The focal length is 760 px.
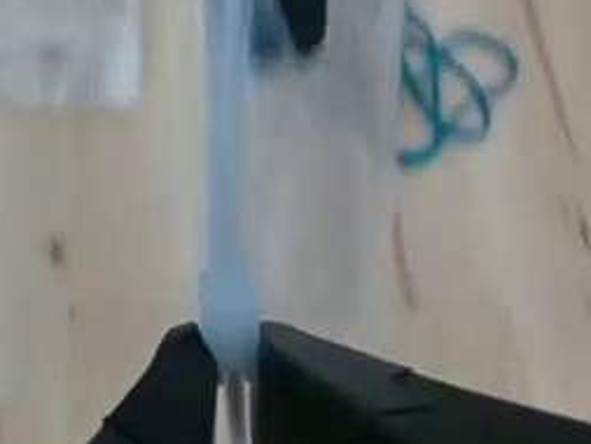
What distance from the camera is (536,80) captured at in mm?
368

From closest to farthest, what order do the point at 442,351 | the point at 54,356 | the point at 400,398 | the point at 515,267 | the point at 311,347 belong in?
the point at 400,398 < the point at 311,347 < the point at 54,356 < the point at 442,351 < the point at 515,267

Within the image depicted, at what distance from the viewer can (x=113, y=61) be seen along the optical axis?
327 millimetres

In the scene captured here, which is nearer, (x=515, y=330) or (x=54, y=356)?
(x=54, y=356)

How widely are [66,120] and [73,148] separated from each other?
0.014m

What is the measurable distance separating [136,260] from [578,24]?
9.40 inches

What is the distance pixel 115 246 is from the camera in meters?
0.294

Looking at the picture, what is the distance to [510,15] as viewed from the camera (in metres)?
0.381

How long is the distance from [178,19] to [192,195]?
8.8 centimetres

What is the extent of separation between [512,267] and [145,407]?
27.1 centimetres

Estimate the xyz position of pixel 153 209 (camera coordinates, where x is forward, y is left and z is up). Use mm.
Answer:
(304, 58, 5)

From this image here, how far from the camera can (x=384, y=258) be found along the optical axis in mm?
317

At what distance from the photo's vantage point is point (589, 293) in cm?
33.0

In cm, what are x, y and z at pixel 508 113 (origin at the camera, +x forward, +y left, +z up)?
(35.8, -9.1, 4.8)

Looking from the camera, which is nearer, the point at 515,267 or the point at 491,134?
the point at 515,267

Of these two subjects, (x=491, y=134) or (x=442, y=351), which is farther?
(x=491, y=134)

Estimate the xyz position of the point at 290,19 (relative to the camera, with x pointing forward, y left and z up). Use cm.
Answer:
(10.5, 0.1, 2.7)

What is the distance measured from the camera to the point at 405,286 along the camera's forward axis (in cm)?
31.4

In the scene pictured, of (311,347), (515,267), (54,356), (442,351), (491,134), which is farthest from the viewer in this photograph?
(491,134)

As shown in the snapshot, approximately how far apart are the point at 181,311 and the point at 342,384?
0.714 ft

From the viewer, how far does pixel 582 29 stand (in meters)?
0.386

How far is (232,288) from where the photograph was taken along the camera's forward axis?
0.343 ft
